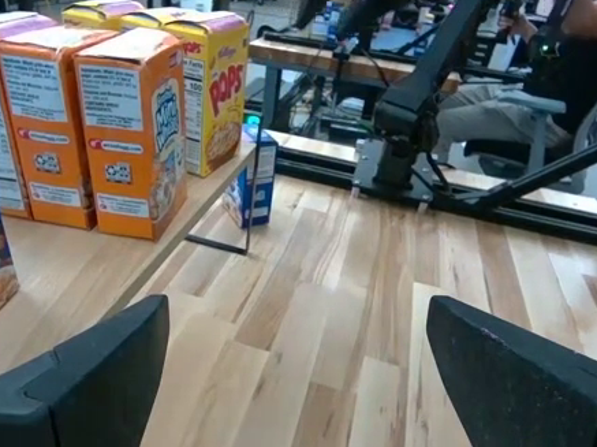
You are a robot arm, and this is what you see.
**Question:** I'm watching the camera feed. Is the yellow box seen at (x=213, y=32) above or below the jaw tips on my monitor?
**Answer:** Above.

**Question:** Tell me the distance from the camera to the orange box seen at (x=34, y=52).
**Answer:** About 0.246 m.

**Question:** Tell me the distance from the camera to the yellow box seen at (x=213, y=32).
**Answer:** About 0.329 m.

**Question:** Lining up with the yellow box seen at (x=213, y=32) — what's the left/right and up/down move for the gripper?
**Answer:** Left 0.048 m, then up 0.089 m.

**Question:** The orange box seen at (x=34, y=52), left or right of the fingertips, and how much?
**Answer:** Left 0.139 m.

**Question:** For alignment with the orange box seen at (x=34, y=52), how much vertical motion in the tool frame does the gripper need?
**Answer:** Up 0.070 m.

